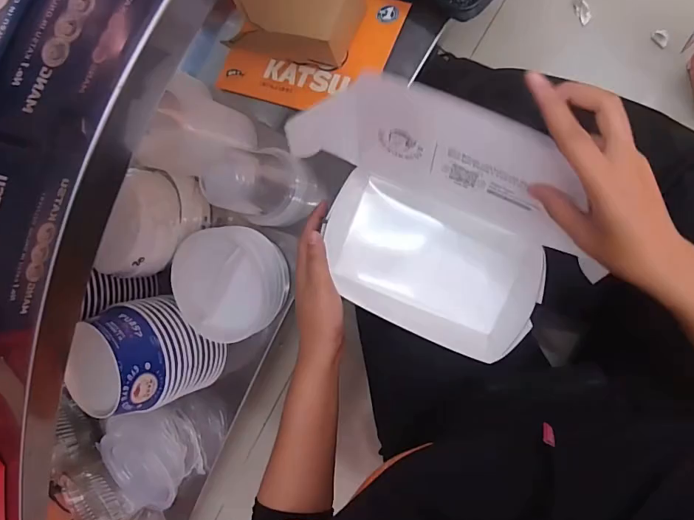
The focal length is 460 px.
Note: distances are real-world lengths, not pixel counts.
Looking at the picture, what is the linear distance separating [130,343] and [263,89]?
34.2cm

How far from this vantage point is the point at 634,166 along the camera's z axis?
0.229 metres

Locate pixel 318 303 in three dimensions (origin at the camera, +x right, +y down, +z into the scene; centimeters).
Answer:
(-2.5, 3.8, 40.1)

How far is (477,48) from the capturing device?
23.47 inches

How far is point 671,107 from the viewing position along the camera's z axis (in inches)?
20.13

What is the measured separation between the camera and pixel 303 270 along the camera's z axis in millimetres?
419

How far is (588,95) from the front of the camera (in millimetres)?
228

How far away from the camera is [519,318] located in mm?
406

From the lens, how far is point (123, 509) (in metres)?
0.557

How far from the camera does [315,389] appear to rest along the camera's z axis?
39.5cm

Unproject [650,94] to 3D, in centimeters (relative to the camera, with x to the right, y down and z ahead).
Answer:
(43.3, -24.6, 52.4)

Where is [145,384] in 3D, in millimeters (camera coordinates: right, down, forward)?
(-218, 131, 442)

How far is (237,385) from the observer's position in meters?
0.682

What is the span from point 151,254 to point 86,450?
1.392 ft
